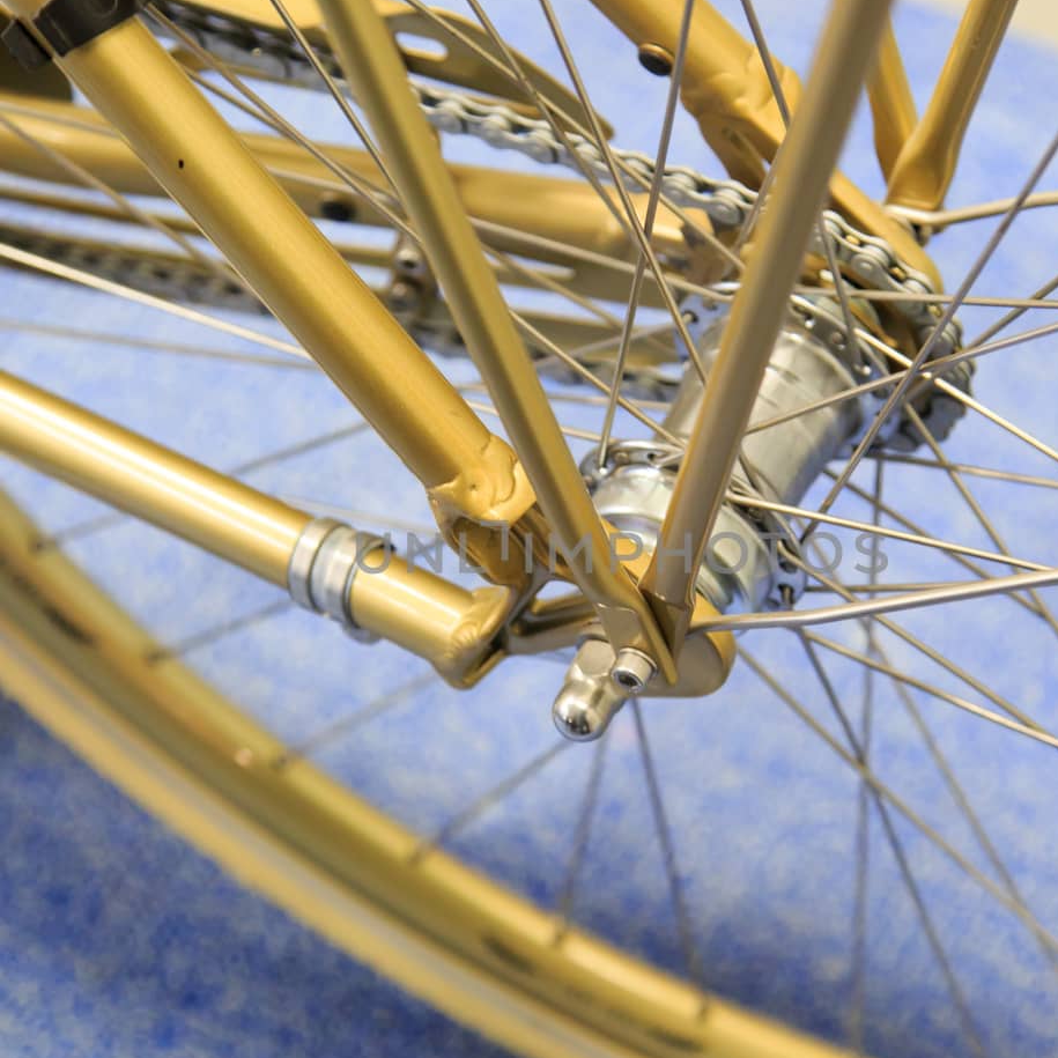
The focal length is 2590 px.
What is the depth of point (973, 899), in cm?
67.6
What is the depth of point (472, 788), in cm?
69.8
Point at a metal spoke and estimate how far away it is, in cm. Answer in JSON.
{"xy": [860, 836], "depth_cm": 65.0}
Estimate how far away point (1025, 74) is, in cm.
85.8
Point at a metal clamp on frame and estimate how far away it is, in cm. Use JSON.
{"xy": [330, 570], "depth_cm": 50.6}
